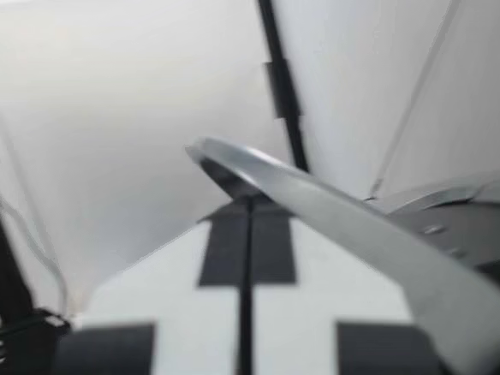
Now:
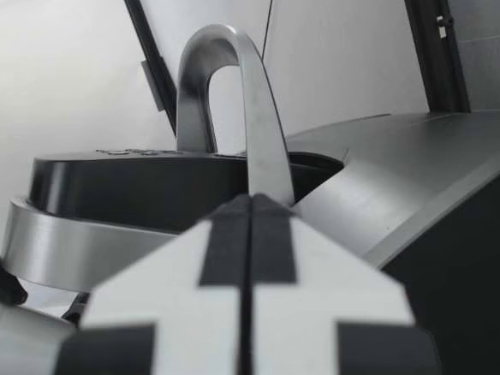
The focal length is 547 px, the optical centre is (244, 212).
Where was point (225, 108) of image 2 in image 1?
[358, 122]
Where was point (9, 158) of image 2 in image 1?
[111, 157]
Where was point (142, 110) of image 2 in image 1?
[257, 116]
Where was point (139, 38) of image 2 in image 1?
[264, 36]
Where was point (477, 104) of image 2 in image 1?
out of view
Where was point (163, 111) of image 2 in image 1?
[281, 119]
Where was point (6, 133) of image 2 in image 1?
[111, 130]
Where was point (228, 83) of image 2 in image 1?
[366, 94]
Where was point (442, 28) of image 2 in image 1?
out of view
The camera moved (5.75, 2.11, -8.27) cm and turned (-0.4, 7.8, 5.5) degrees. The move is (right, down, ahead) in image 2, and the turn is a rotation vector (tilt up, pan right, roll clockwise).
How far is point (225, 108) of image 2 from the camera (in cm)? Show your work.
Match in image 1: (358, 122)
Lens distortion: small
Corrected for the turn = (358, 122) rotated by (0.4, -7.8, -5.5) degrees = (273, 113)
Disparity in x = 273 - 225 = 48 px
Pixels from centre = 273 - 244 = 29 px
Depth = (focal length * move right - pixels from centre * move ahead) / disparity = (547 * 5.75 - 29 * (-8.27)) / 48 = (3145.25 - (-239.83)) / 48 = 3385.08 / 48 = 70.5 cm
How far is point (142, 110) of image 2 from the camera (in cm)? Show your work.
Match in image 1: (257, 116)
Lens distortion: small
Corrected for the turn = (257, 116) rotated by (0.4, -7.8, -5.5) degrees = (173, 114)
Disparity in x = 173 - 142 = 31 px
Pixels from centre = 173 - 244 = -71 px
Depth = (focal length * move right - pixels from centre * move ahead) / disparity = (547 * 5.75 - (-71) * (-8.27)) / 31 = (3145.25 - 587.17) / 31 = 2558.08 / 31 = 82.5 cm
